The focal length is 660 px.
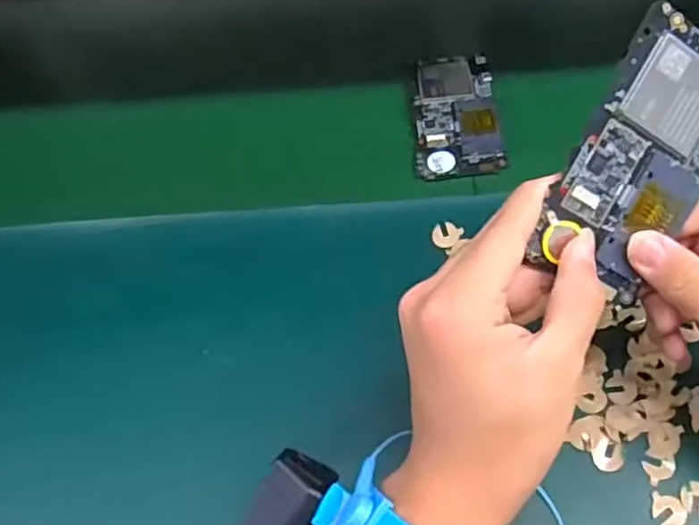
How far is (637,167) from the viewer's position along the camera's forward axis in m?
0.281

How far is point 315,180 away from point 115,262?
0.245 meters

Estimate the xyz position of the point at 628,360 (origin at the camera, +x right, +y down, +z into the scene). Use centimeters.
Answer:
(16.5, 5.8, 36.1)

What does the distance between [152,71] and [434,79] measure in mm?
320

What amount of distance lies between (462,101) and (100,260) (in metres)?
0.279

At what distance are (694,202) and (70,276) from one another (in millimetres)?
394

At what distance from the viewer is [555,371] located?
261 mm

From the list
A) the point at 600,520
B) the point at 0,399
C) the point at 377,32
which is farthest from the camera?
the point at 377,32

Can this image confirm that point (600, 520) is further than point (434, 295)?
Yes

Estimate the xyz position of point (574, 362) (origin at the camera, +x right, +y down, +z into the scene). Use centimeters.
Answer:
(9.6, 4.3, 26.3)

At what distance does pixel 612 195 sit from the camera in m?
0.283

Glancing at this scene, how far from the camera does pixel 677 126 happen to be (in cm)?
27.5

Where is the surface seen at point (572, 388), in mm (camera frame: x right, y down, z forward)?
(95, 54, 263)

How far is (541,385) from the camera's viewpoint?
259mm

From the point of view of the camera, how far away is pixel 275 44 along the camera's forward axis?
702mm

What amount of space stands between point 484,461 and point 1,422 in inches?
12.72

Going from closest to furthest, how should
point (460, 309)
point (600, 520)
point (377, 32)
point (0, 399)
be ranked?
point (460, 309), point (600, 520), point (0, 399), point (377, 32)

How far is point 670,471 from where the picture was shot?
0.322m

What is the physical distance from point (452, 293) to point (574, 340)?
59mm

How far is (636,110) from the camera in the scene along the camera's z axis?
0.898 ft

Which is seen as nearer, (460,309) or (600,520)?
(460,309)

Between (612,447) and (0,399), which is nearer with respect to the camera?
(612,447)

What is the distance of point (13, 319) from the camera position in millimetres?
472
